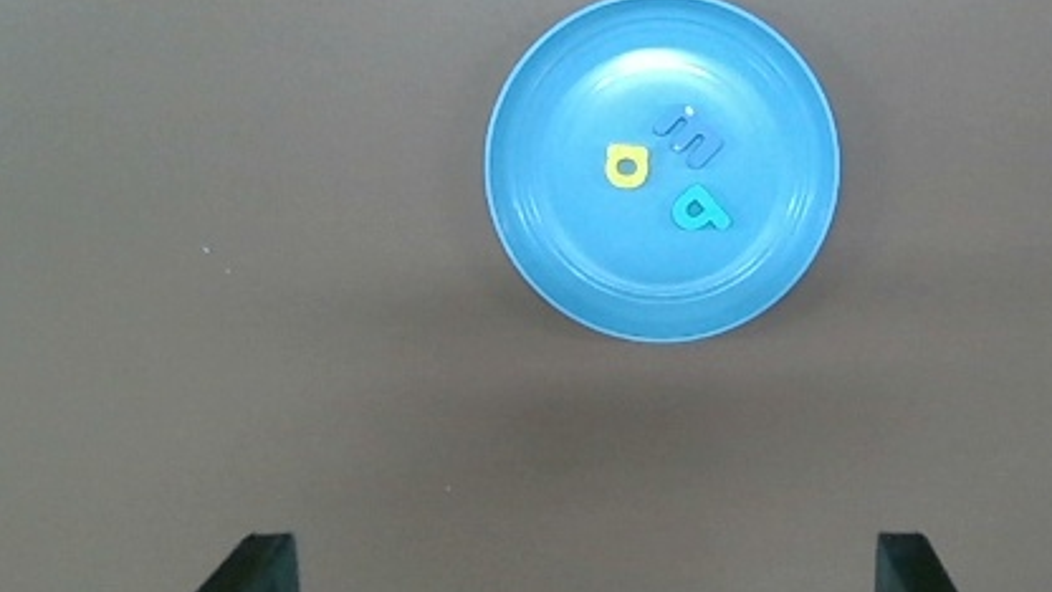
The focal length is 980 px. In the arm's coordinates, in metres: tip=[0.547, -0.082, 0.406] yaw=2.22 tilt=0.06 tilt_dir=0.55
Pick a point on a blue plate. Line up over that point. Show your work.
Blue plate: at (663, 155)
Spot straight below the gripper: (639, 189)
Offset right in the image ≈ 0.014 m
Offset up in the image ≈ 0.020 m
Image right, in the arm's axes = (cos(yaw), sin(yaw)) = (cos(2.22), sin(2.22)) = (-0.605, 0.797)
Image up, in the arm's axes = (-sin(yaw), cos(yaw)) = (-0.797, -0.605)
Move = offset right · image right + offset up · image up = 0.014 · (-0.605, 0.797) + 0.020 · (-0.797, -0.605) = (-0.024, -0.001) m
New position = tip + move = (0.547, -0.082) + (-0.024, -0.001) = (0.523, -0.083) m
Length of the move = √((-0.024)² + (-0.001)²) = 0.024 m
Lined up before moving (within 0.02 m)? 0.024 ≥ 0.02, so no
